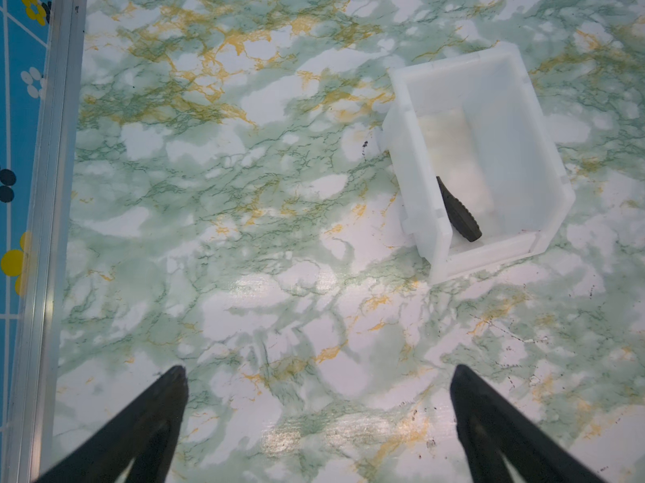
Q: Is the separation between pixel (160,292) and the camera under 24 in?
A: yes
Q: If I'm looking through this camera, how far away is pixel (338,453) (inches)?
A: 10.7
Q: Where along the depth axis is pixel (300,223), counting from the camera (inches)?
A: 11.4
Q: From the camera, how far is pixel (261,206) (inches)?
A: 11.4
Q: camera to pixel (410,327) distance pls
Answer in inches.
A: 11.3
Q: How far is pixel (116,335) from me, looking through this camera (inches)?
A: 10.6
